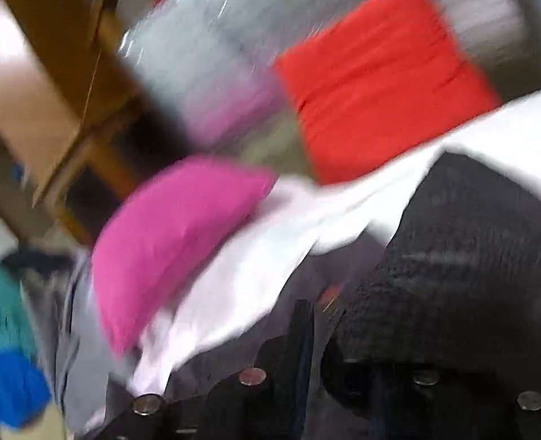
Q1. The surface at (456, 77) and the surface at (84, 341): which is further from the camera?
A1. surface at (84, 341)

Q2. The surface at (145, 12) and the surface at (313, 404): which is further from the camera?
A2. surface at (145, 12)

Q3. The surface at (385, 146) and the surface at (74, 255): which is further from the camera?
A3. surface at (74, 255)

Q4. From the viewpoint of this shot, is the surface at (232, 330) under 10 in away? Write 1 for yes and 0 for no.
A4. 0

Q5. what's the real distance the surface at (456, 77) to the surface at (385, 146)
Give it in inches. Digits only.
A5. 7.9

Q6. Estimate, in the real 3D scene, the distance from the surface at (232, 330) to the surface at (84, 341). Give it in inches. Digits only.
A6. 15.8

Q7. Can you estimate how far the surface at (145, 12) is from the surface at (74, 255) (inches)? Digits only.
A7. 28.8

